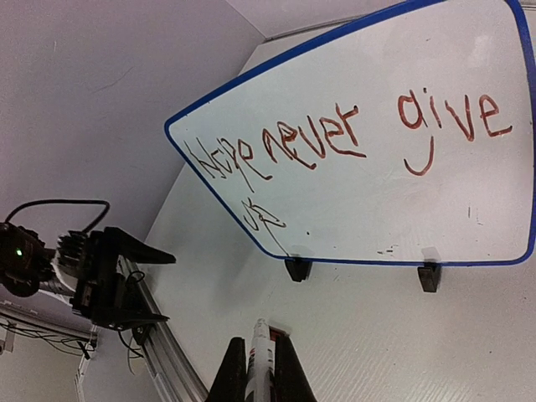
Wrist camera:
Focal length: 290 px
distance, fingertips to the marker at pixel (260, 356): 1.0 centimetres
